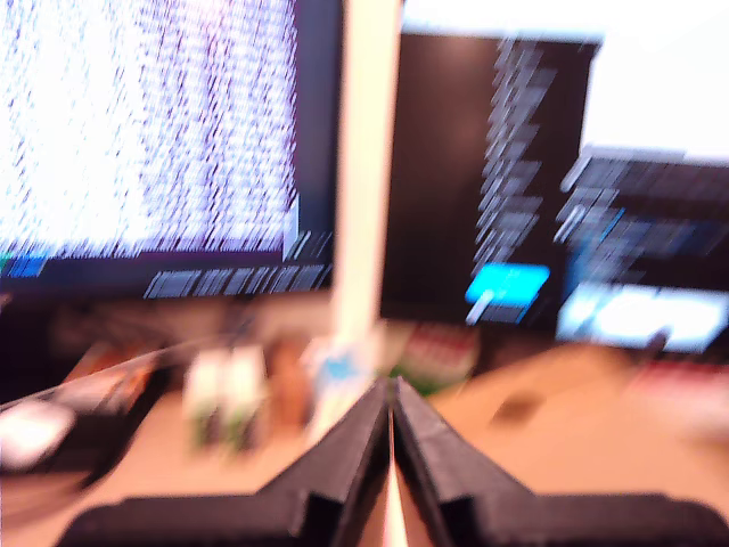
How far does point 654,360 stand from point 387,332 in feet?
0.901

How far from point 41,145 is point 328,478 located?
0.470 metres

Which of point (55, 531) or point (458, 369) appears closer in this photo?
point (55, 531)

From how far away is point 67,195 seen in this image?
17.88 inches

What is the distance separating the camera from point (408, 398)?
0.116m

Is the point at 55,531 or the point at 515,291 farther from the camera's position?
the point at 515,291

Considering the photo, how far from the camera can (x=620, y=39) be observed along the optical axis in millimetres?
496

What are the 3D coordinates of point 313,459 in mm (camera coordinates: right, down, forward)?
(-11, 31, 90)

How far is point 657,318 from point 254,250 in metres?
0.417

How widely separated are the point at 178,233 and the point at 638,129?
45.8 centimetres

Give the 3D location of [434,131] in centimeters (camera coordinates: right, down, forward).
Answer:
(5.7, -15.1, 51.0)

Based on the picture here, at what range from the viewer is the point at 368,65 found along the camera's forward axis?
503mm

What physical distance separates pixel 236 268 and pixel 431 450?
470 mm

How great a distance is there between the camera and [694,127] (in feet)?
1.645

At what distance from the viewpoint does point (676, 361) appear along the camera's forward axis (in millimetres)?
529

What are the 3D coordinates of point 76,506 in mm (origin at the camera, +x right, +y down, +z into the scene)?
(-249, 185, 429)

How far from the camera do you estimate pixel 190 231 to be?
50.5cm

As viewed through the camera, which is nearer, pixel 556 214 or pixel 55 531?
pixel 55 531

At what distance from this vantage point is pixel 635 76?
0.499m

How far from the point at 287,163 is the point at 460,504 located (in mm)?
484

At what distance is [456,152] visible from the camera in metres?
0.513
